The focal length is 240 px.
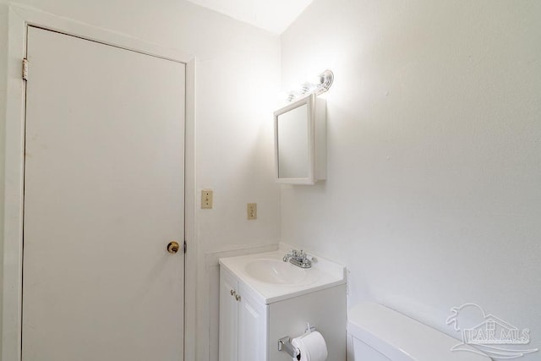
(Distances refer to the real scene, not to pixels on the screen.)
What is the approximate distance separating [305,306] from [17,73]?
1.65 meters

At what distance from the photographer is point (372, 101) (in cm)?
112

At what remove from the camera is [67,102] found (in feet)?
3.89

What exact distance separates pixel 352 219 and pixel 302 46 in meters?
1.15

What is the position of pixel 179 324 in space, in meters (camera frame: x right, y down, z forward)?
(-0.53, 0.83, 1.42)

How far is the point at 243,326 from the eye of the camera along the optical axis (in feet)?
3.94

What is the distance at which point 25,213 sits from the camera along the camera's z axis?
110 centimetres

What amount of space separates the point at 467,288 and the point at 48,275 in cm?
171

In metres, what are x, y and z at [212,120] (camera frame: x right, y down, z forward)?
(-0.36, -0.38, 1.54)

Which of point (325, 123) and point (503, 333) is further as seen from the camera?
point (325, 123)

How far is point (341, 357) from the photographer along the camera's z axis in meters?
1.18

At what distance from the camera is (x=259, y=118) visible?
170 cm

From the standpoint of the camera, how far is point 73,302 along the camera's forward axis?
119 cm

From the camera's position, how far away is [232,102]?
1609 mm

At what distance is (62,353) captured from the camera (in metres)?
1.16

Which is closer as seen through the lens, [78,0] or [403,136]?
[403,136]

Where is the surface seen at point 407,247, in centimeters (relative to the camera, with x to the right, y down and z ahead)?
(54, 27, 97)

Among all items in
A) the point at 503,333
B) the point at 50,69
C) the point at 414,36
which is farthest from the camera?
the point at 50,69

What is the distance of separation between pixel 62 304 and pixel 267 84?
1708 mm

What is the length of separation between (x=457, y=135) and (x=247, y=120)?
1.17 meters

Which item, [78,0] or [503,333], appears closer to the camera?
[503,333]

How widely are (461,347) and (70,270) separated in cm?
162

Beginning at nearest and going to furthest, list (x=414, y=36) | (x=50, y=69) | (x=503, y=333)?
(x=503, y=333) < (x=414, y=36) < (x=50, y=69)
